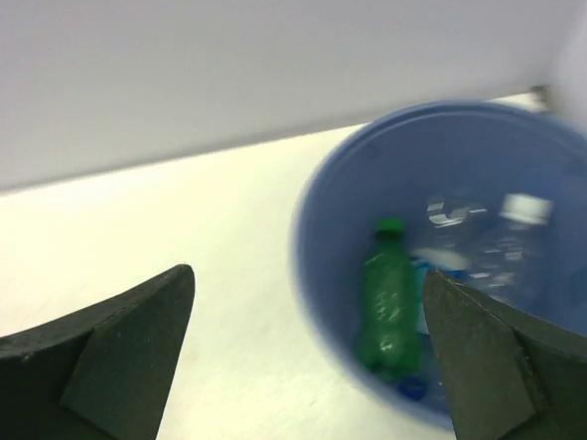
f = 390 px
If the hand keeps moving straight where it points, how far until the fingertips are level with the white cap? Answer in a sentence. The gripper's remaining advance to be level with the white cap is 141 millimetres.
What is the depth value of the blue bin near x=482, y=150? Answer in a sentence. Relative to the camera, the blue bin sits at a depth of 337 millimetres.
Do I correct left or right to get aligned with the blue bin? Answer in a sentence. To bring the tool in line with the blue bin, nudge it right.
Which way is the white cap, left or right of the gripper jaws? Answer in a sentence. Aligning the TCP with the white cap requires a shift to the right.
hmm, the green bottle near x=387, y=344... left of my hand or right? Answer in a sentence. To bring the tool in line with the green bottle, nudge it right.
